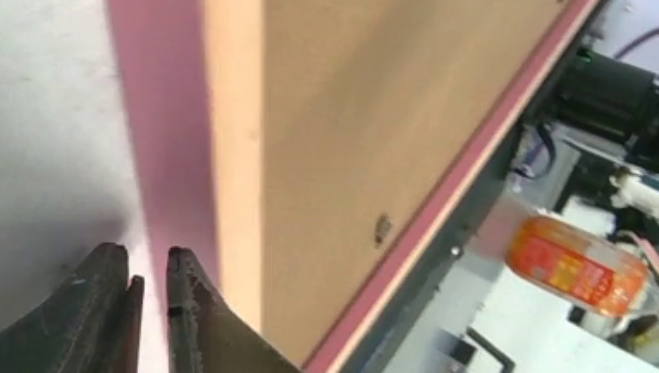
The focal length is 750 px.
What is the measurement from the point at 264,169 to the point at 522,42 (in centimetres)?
25.3

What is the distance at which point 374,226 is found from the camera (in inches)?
11.87

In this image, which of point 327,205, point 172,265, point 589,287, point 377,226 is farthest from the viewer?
point 589,287

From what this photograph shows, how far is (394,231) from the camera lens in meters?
0.331

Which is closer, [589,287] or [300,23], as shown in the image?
[300,23]

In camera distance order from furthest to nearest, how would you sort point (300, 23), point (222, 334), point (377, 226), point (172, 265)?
point (377, 226)
point (300, 23)
point (172, 265)
point (222, 334)

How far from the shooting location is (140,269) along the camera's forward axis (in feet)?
0.535

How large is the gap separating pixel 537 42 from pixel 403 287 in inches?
6.46

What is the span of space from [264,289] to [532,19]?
24.5 cm

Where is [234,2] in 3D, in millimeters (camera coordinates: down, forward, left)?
(-29, 115, 15)

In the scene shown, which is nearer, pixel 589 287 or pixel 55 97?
pixel 55 97

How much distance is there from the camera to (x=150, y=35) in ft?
0.377

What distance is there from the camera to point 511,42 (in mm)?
382

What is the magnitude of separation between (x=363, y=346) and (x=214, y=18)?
0.376m

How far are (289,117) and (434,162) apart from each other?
0.544 ft

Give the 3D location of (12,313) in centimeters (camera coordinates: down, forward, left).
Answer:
(2.4, 12.9, 5.8)

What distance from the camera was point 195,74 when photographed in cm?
11.8

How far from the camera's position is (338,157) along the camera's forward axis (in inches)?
9.03

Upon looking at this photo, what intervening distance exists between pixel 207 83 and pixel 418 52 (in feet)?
0.496

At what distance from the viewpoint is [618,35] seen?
907 millimetres

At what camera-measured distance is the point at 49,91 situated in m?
0.112

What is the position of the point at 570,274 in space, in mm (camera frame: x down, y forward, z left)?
(109, 1011, -293)
